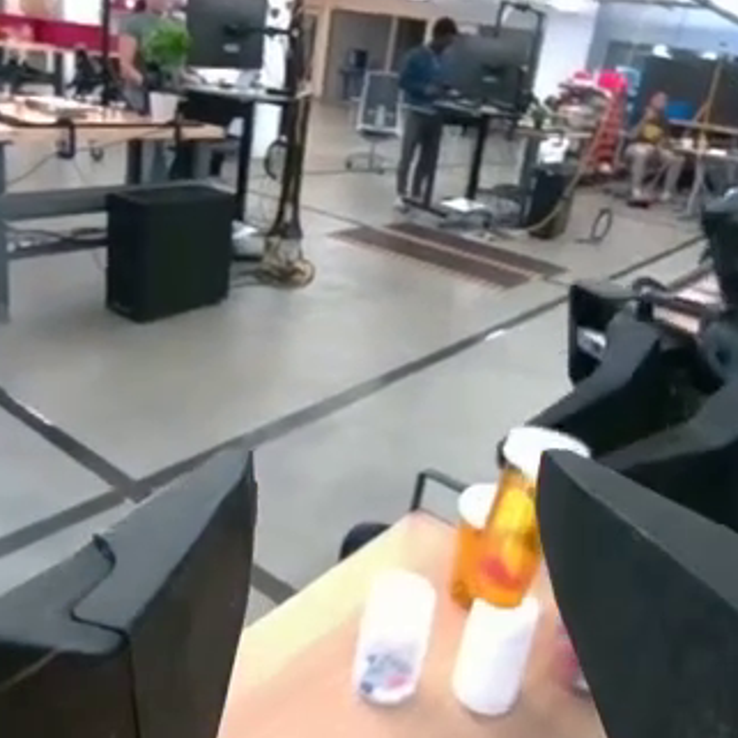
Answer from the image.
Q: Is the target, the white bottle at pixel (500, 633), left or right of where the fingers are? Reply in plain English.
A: To reach the white bottle at pixel (500, 633), the hand has to go right.
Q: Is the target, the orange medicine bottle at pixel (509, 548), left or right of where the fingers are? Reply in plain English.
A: To reach the orange medicine bottle at pixel (509, 548), the hand has to go right.
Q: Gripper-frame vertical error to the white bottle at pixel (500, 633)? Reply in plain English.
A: For the arm to point straight at the white bottle at pixel (500, 633), its up/down shift in the gripper frame is 196 mm down.
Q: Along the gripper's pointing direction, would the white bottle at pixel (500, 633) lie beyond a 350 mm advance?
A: No.
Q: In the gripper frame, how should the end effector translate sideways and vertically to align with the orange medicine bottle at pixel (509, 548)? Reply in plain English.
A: To line the gripper up with the orange medicine bottle at pixel (509, 548) in its own frame, it should move 42 mm to the right and 83 mm down.
